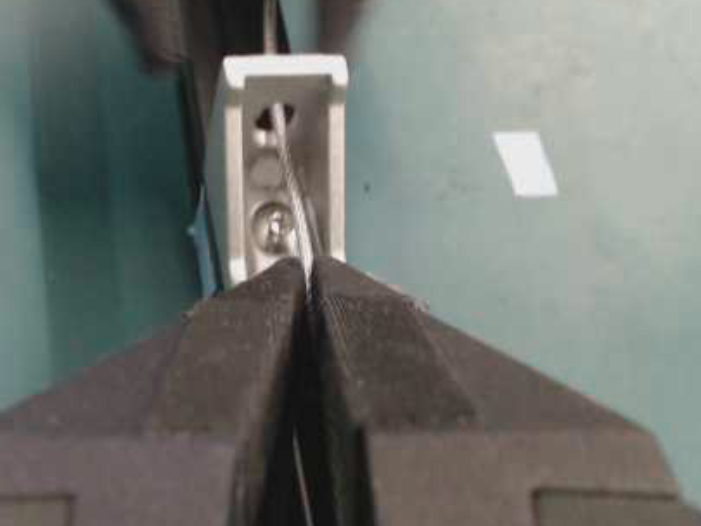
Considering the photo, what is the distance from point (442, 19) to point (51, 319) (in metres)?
0.125

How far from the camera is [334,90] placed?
165mm

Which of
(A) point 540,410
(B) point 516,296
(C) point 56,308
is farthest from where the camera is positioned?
(C) point 56,308

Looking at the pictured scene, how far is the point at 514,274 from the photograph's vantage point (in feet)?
0.761

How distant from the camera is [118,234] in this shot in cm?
21.6

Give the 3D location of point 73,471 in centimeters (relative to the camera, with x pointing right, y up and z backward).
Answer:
(-1.6, -1.2, -6.4)

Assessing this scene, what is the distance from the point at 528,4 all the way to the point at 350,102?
0.061 m

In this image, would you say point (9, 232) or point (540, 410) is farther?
point (9, 232)

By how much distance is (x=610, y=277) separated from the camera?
0.236 m

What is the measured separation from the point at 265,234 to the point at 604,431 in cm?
11.1

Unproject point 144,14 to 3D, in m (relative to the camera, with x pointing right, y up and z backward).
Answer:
(-0.031, 0.037, -0.164)

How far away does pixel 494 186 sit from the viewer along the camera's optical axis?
24.4 cm

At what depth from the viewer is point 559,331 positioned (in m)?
0.138

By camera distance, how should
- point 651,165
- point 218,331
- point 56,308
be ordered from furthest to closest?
point 651,165, point 56,308, point 218,331

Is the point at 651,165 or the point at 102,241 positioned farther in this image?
the point at 651,165

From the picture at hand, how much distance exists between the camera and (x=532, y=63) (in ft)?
0.880

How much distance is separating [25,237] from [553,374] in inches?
4.49

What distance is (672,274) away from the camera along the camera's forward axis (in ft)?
0.788

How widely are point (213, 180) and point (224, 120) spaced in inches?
0.54

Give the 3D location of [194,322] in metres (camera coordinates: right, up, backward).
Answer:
(-0.014, -0.006, -0.102)

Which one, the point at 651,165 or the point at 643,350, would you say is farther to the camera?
the point at 651,165

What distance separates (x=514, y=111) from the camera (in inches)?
10.16
